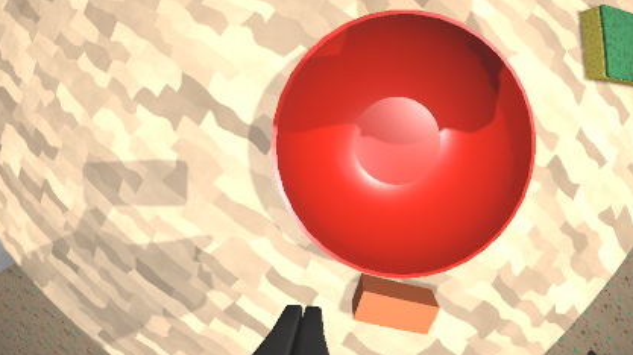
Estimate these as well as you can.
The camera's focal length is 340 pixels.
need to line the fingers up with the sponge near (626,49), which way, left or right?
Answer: right
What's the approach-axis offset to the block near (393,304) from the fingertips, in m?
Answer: 0.162 meters
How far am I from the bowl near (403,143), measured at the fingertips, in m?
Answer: 0.202 meters
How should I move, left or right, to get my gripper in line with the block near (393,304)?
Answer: right
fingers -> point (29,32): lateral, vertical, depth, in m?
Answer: left 0.349 meters, then up 0.180 meters, then forward 0.188 meters
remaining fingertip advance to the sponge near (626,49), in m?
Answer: 0.159 meters
